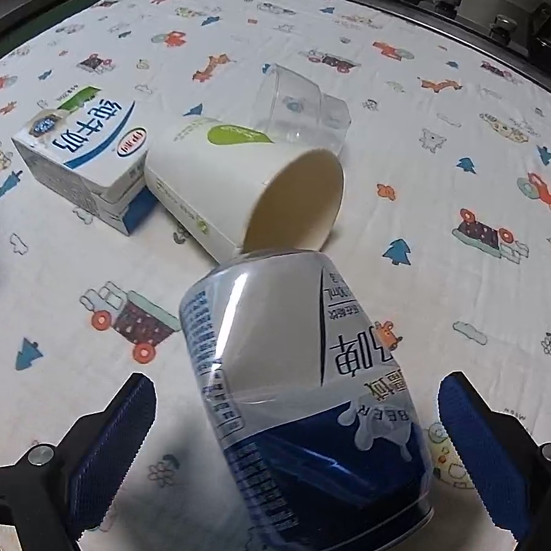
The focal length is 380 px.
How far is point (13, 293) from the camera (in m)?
0.176
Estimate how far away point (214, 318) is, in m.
0.120
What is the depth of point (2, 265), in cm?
18.4
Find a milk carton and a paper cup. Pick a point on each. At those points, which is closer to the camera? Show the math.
Milk carton: at (85, 150), depth ≈ 17.8 cm
Paper cup: at (241, 192), depth ≈ 13.8 cm
Depths: 13.8 < 17.8
Closer: paper cup
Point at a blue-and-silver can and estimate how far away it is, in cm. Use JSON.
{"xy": [310, 411], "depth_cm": 11.4}
